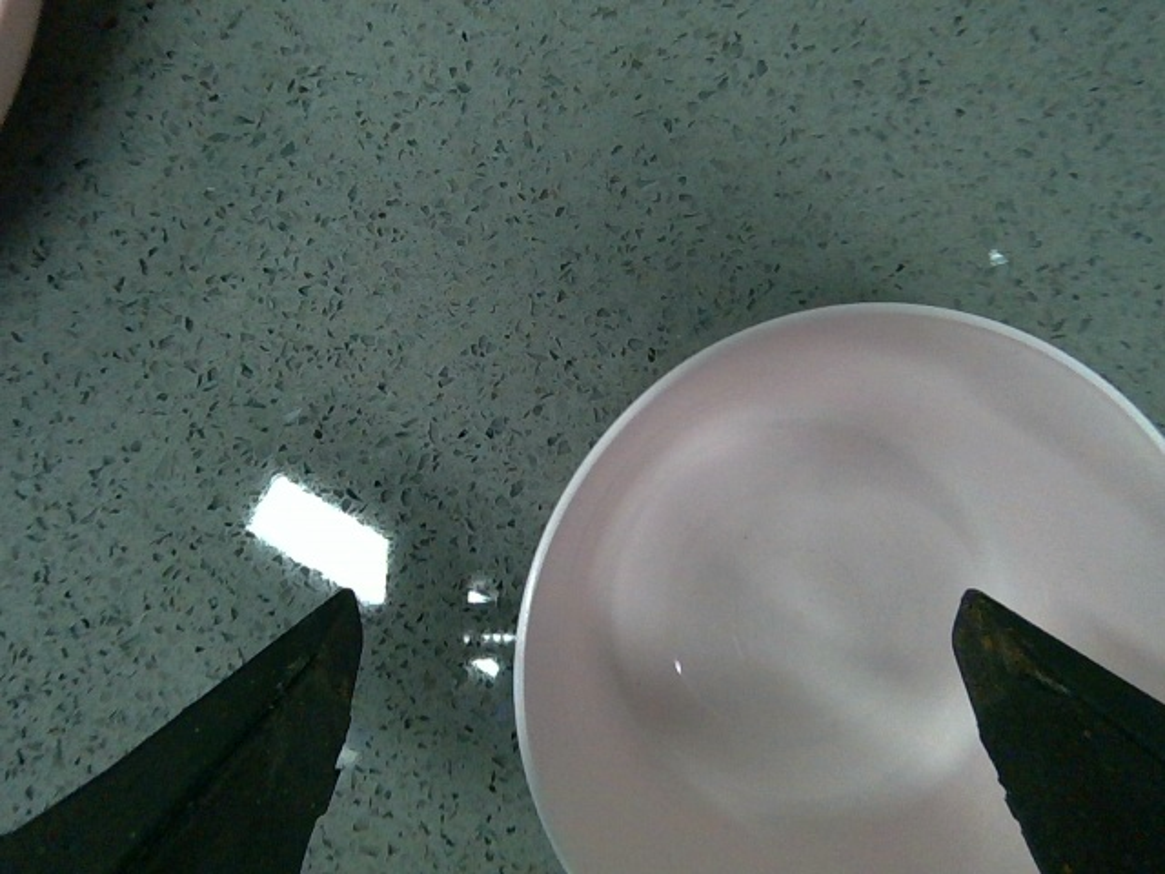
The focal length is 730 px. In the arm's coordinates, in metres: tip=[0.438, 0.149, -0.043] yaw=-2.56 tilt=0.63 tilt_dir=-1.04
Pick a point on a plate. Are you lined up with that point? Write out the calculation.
Plate: at (741, 701)
Where the gripper would land if it went straight down: (611, 579)
Error right in the image ~ 0.028 m
Error up in the image ~ -0.026 m
Image right, in the arm's axes = (cos(yaw), sin(yaw)) = (cos(-2.56), sin(-2.56)) = (-0.836, -0.549)
Image up, in the arm's axes = (-sin(yaw), cos(yaw)) = (0.549, -0.836)
Move = error right * image right + error up * image up = 0.028 * (-0.836, -0.549) + (-0.026) * (0.549, -0.836) = (-0.038, 0.006) m
Target = tip + move = (0.438, 0.149) + (-0.038, 0.006) = (0.400, 0.155) m
Distance to move = sqrt((-0.038)**2 + 0.006**2) = 0.038 m
Lined up (within 0.02 m)? 0.038 >= 0.02, so no
